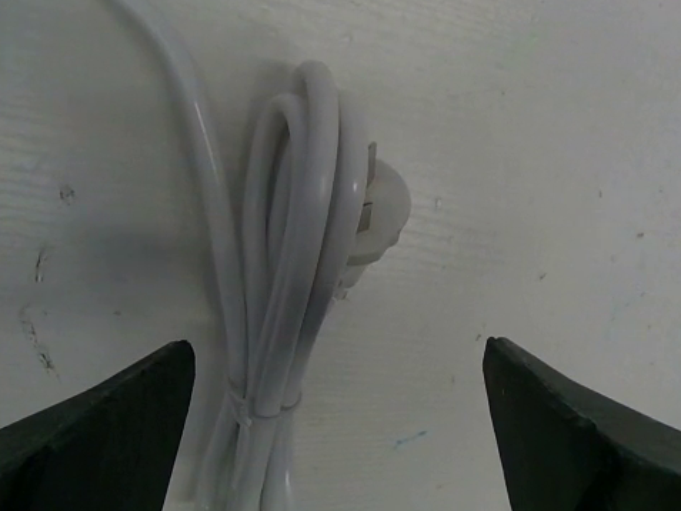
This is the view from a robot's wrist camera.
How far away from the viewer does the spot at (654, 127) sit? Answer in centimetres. I'd estimate 21 cm.
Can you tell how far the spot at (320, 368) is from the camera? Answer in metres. Close to 0.21 m.
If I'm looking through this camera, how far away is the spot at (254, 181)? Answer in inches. Somewhere near 6 in.
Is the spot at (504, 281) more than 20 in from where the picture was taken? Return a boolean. False
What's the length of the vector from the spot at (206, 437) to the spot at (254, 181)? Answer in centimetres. My estimate is 10 cm.
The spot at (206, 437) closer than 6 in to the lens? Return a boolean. False
